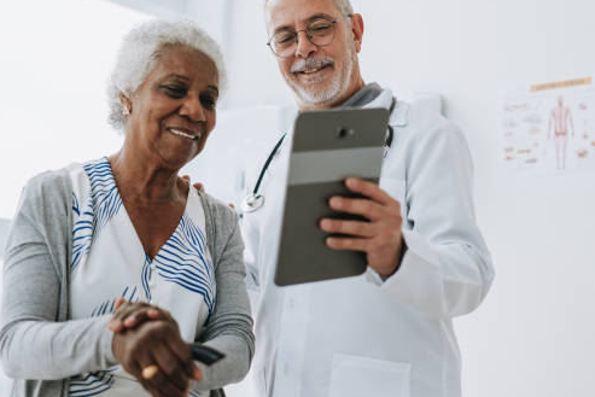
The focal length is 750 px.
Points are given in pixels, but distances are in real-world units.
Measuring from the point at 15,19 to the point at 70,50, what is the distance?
0.76 feet

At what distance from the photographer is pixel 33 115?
8.59 ft

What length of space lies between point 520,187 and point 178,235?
1282mm

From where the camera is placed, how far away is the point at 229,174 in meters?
2.85

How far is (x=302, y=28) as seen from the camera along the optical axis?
5.70 feet

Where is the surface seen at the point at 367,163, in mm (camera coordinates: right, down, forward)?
(98, -49, 1046)

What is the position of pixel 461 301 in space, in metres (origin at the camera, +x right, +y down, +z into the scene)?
(0.29, 0.18, 1.34)

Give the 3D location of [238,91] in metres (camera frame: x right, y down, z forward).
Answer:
(-0.25, -0.45, 3.12)

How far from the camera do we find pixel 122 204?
1335 millimetres

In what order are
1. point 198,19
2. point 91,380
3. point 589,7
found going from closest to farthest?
1. point 91,380
2. point 589,7
3. point 198,19

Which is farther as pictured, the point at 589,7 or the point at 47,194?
the point at 589,7

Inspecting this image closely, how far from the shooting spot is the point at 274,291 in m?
1.63

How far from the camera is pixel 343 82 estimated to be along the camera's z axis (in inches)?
68.9

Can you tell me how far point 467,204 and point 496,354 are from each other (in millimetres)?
966

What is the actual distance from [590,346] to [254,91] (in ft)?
5.35

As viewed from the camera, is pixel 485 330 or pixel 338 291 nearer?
pixel 338 291

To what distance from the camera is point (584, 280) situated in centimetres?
214

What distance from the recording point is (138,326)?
3.19ft

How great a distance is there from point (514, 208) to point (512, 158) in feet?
0.51

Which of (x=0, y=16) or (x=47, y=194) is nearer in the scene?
(x=47, y=194)

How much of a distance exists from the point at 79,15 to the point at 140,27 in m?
1.50

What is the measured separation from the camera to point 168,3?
3101 millimetres

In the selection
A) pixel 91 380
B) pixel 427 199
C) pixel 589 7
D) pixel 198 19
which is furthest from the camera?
pixel 198 19
